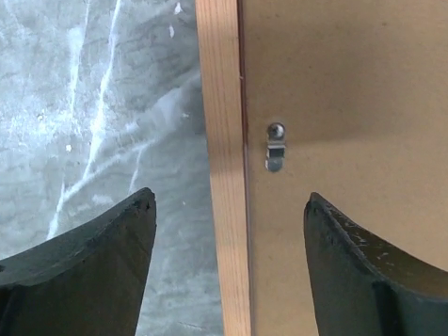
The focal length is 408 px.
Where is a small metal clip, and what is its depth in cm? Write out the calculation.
Pixel: (275, 148)
Endpoints: (275, 172), (276, 122)
Span in the image = √((276 - 275)² + (172 - 122)²) = 50 px
True span ≈ 2.2 cm
Distance = focal length · true span / span in the image = 408 · 2.2 / 50 = 18.0 cm
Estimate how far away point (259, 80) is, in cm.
16.5
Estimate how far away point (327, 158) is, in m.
0.181
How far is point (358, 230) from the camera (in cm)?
10.5
